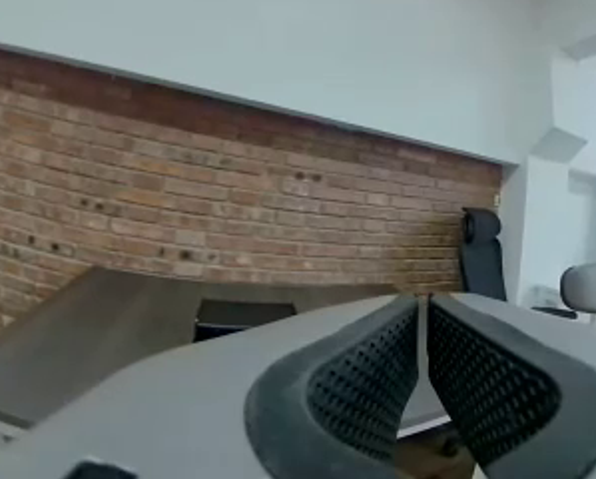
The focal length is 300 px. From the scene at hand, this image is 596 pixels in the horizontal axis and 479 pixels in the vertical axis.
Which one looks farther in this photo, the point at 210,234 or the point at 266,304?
the point at 210,234

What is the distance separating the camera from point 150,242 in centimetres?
117.8

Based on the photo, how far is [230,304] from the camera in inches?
34.57

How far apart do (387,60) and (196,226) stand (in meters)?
0.993

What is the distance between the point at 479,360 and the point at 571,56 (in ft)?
6.466

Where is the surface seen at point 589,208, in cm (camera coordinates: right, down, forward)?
(196.5, -7.9, 145.9)

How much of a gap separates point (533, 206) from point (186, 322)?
158.8 cm

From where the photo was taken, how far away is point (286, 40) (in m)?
0.984

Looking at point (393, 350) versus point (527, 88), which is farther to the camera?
point (527, 88)

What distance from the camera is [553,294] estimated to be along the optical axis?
1226mm

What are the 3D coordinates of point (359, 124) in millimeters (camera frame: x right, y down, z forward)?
(219, -433, 1090)

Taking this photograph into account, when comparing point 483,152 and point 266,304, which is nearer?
point 266,304

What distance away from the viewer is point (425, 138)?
1147 mm

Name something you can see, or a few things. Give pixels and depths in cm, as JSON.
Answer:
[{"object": "container", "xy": [242, 318], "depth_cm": 80.7}]

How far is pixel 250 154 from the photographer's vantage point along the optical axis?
3.876ft

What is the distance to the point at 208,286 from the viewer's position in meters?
1.189

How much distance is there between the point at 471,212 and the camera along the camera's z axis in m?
1.174

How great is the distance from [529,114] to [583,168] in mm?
721
